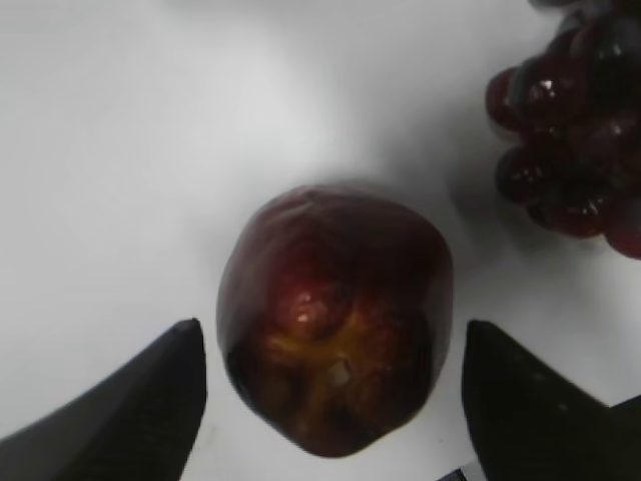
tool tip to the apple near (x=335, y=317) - 14 millimetres
